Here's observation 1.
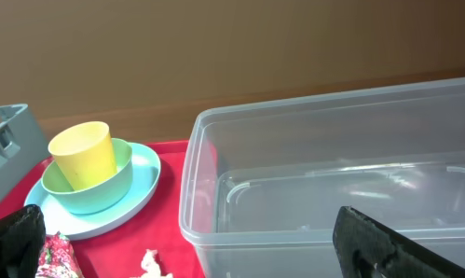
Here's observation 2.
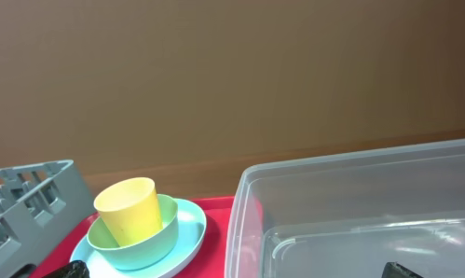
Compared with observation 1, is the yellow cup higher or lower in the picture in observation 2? Lower
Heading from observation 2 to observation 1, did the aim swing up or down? Down
